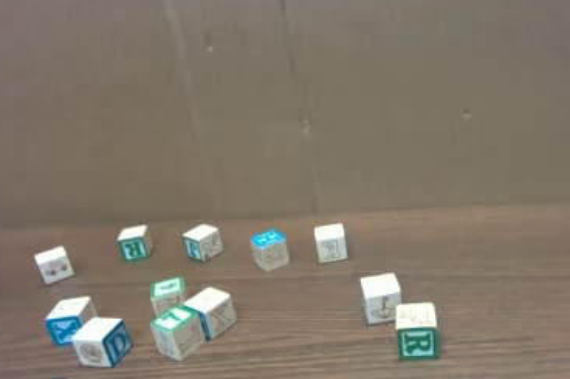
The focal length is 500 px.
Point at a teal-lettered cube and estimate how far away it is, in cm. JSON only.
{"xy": [415, 313], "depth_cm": 38.6}
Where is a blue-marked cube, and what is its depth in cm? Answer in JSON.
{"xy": [75, 311], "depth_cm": 45.6}
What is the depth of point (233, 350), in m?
0.42
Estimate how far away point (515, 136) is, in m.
0.58
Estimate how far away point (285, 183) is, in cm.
66.2
